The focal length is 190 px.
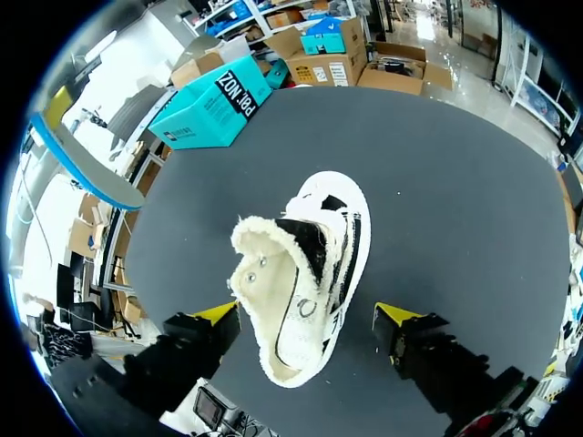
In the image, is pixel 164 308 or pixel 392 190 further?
pixel 164 308

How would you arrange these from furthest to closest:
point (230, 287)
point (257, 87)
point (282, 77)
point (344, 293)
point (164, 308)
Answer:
point (282, 77)
point (257, 87)
point (164, 308)
point (230, 287)
point (344, 293)

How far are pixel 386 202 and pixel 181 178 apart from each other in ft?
1.632

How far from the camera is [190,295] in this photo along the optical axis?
29.8cm

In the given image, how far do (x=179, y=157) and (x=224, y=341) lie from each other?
24.53 inches

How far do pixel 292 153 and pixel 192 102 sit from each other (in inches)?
20.96

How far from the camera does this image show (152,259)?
376 mm

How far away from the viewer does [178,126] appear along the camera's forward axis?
1.141 ft

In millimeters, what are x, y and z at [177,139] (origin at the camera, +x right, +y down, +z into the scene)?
(-382, -279, 432)

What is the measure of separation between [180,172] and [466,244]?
65.3 centimetres

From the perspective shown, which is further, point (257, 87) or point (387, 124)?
point (257, 87)

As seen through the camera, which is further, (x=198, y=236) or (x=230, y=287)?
(x=198, y=236)

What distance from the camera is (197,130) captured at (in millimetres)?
353

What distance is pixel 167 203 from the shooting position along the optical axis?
0.422 m

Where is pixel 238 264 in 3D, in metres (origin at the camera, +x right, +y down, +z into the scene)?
(-0.103, 0.050, 0.284)

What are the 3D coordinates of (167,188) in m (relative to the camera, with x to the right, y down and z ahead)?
(-0.404, -0.129, 0.449)

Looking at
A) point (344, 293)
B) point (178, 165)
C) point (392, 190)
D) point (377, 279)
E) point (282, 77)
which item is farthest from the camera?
point (282, 77)

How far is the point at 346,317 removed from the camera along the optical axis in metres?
0.213

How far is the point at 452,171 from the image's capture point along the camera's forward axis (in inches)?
8.68

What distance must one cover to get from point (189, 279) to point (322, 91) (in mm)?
509

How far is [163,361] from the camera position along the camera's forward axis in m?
0.042

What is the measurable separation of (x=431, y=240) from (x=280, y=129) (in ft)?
1.138

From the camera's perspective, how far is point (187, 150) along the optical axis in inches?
18.96
